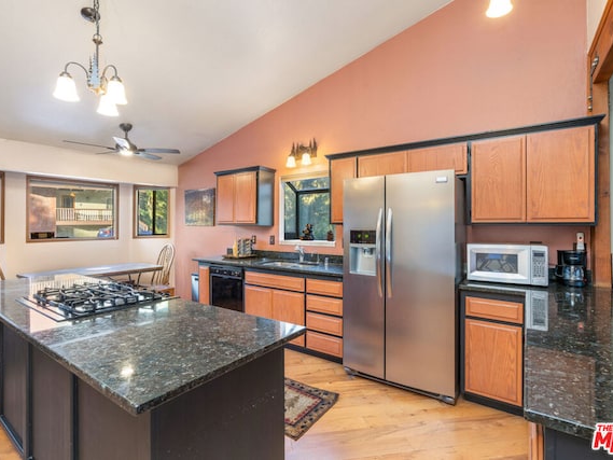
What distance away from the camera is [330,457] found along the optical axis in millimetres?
1862

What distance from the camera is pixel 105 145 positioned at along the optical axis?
4339 mm

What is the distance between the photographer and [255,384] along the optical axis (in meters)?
1.29

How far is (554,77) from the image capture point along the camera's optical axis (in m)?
2.59

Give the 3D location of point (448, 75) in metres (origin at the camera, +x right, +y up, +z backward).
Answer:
(1.40, 1.52, -3.07)

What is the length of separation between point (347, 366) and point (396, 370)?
0.48 meters

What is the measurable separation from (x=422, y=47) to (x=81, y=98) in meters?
3.69

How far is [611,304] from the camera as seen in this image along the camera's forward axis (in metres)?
1.76

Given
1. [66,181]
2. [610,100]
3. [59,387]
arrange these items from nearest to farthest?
[59,387] → [610,100] → [66,181]

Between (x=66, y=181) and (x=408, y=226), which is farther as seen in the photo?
(x=66, y=181)

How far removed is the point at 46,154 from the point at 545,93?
571 centimetres

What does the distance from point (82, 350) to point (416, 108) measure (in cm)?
339

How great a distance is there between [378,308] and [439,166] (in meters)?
1.39

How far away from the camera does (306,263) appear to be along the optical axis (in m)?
3.90

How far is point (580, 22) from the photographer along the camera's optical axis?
249cm

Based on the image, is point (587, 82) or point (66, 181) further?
point (66, 181)

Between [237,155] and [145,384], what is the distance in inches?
166

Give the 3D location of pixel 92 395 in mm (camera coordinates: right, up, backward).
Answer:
(-843, -652, -1189)

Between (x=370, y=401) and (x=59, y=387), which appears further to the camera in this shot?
(x=370, y=401)

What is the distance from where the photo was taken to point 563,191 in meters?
2.31

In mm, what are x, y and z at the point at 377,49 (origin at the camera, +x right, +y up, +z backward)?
(800, 2045, -3499)

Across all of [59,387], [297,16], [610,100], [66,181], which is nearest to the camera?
[59,387]

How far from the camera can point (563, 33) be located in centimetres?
255
